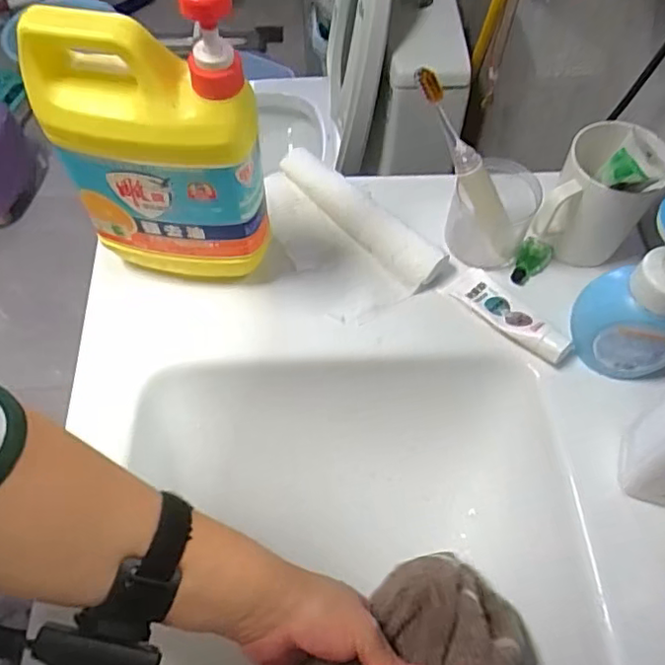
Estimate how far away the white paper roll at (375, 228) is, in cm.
55.3
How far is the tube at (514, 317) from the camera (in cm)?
51.6
